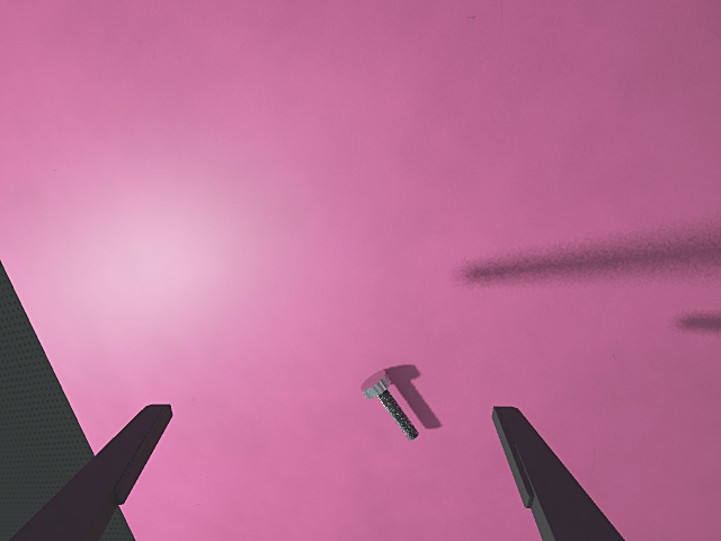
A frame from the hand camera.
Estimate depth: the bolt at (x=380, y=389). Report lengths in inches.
7.5 in

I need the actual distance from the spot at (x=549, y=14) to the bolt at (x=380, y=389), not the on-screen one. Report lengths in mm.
156 mm

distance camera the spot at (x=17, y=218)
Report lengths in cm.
23.4 cm

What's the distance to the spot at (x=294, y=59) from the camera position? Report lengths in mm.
170 mm

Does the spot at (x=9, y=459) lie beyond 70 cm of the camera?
Yes

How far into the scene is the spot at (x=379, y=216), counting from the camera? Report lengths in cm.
18.0 cm

